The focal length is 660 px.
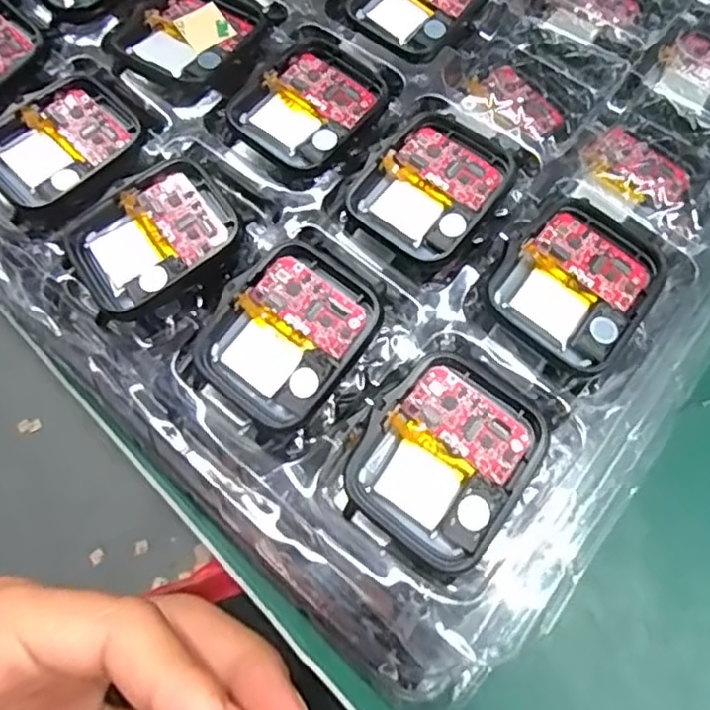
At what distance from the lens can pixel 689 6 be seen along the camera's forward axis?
19.7 centimetres

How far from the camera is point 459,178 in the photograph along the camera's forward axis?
0.593ft

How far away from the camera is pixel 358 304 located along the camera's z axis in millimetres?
172

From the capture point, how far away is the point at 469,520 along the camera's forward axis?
157 millimetres

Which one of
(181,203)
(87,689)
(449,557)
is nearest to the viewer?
(449,557)

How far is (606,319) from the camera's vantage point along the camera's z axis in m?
0.166

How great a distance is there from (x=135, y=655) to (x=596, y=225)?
16.2 cm

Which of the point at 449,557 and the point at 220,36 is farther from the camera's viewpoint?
the point at 220,36

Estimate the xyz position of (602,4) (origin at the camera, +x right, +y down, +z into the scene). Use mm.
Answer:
(86, -121, 203)

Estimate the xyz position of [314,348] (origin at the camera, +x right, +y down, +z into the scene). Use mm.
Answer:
(-10, -3, 173)

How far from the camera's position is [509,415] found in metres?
0.162

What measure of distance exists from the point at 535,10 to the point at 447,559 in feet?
0.570

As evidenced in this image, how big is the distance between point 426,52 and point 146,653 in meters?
0.184

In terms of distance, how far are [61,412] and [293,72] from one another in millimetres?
894

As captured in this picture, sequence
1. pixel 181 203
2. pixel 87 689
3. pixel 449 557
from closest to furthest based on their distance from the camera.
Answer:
pixel 449 557 → pixel 181 203 → pixel 87 689

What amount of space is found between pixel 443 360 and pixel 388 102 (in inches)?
3.26

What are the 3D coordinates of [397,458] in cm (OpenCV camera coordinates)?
(1.1, 2.3, 16.5)

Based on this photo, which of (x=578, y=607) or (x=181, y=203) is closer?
(x=181, y=203)

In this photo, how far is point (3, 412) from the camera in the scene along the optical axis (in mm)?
990

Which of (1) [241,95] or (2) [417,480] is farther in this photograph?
(1) [241,95]

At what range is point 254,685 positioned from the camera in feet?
0.664

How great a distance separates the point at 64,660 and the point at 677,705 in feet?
0.569

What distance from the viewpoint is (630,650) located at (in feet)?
0.718
